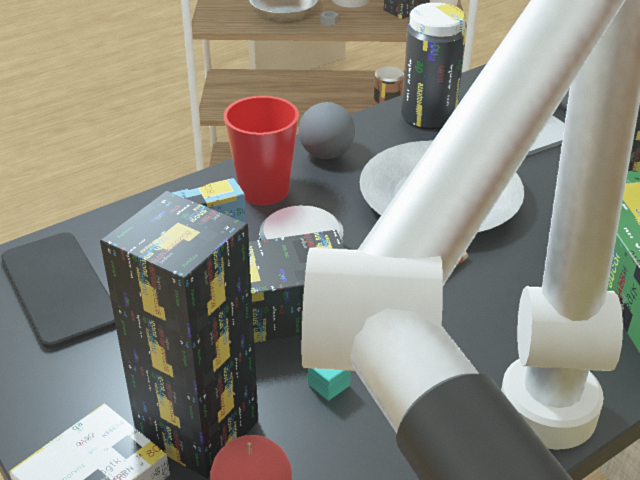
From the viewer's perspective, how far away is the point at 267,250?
839 millimetres

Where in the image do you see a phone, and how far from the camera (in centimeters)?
(59, 289), 87.5 centimeters

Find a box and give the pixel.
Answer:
(185, 326)

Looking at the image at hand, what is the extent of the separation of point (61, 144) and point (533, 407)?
218.4cm

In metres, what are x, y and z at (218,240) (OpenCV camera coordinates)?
(-0.069, 0.000, 0.613)

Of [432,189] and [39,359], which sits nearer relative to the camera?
[432,189]

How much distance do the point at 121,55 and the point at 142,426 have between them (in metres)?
2.562

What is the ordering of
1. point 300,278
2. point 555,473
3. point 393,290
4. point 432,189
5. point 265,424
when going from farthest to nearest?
point 300,278 → point 265,424 → point 432,189 → point 393,290 → point 555,473

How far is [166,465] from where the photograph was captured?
2.314ft

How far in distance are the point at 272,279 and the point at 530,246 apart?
30.0cm

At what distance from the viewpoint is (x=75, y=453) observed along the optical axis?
0.697 m

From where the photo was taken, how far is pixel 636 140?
3.027ft

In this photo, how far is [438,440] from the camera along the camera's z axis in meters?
0.386

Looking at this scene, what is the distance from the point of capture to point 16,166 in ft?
8.412

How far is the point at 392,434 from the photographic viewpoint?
74.9cm

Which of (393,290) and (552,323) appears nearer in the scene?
(393,290)

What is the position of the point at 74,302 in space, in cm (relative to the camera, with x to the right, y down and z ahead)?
(-23.5, 6.0, 86.1)

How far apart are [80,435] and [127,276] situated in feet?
0.556

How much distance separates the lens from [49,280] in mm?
886
